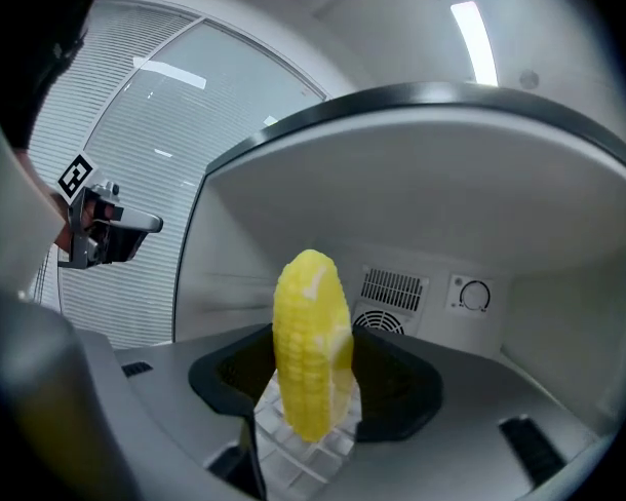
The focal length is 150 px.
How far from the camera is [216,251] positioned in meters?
0.176

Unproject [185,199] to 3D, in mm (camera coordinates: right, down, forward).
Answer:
(-553, -219, 551)

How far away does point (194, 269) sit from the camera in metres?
0.158

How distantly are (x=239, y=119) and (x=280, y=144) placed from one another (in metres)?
0.894

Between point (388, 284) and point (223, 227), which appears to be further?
point (388, 284)

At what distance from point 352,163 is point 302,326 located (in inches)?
3.39

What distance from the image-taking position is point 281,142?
0.077 meters

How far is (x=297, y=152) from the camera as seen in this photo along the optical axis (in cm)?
7.8

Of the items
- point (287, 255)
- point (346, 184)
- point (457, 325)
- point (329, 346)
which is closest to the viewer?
point (329, 346)

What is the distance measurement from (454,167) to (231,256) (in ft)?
0.741

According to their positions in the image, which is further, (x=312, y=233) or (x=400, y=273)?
(x=312, y=233)

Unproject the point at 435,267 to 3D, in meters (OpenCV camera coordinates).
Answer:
(0.172, 0.024, 0.183)

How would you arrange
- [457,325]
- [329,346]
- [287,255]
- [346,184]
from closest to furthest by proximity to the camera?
[329,346] → [346,184] → [457,325] → [287,255]

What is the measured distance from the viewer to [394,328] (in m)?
0.194

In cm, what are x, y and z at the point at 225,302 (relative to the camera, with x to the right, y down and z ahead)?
(-12.2, 7.1, 19.5)

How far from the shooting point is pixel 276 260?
0.257 meters

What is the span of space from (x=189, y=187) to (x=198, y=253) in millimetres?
629

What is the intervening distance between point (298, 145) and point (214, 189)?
132 millimetres

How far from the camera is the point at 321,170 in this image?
8.8cm

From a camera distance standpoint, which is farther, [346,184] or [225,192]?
[225,192]

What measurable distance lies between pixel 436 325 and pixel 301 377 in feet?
0.679

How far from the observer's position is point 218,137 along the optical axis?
1.905 feet

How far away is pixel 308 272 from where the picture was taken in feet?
0.246
